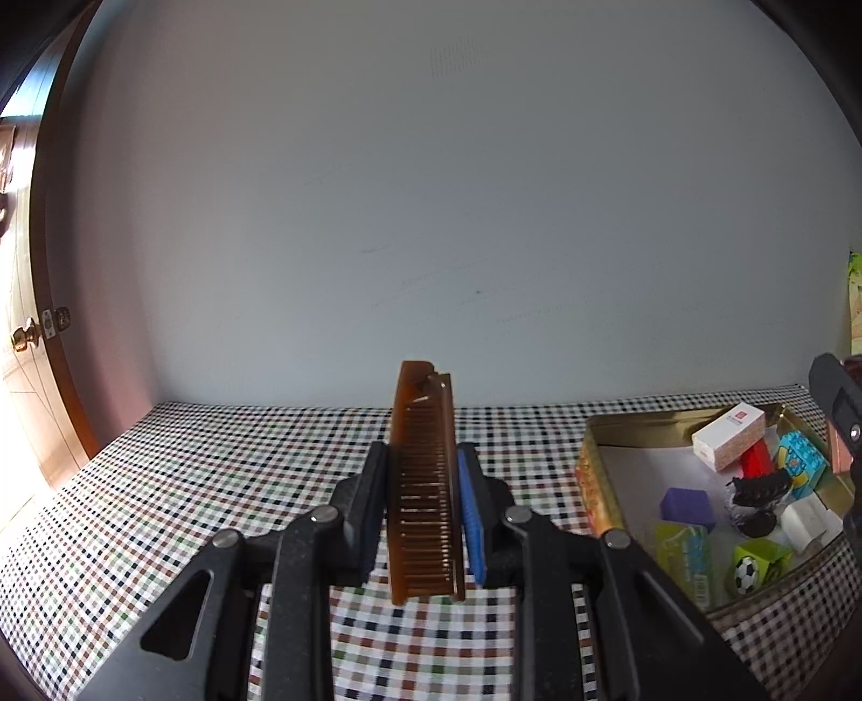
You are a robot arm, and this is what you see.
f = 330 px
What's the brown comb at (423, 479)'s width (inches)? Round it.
1 inch

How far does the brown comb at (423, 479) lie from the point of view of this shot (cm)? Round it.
10 centimetres

